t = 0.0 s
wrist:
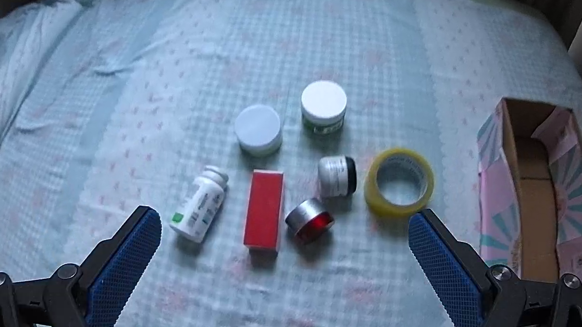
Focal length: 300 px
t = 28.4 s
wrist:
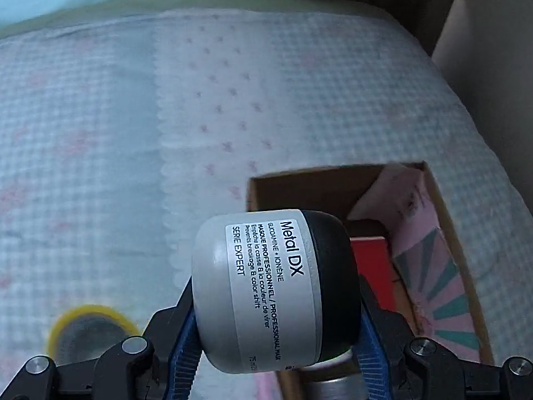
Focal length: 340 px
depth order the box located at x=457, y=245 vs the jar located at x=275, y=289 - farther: the box
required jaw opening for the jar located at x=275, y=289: 47 mm
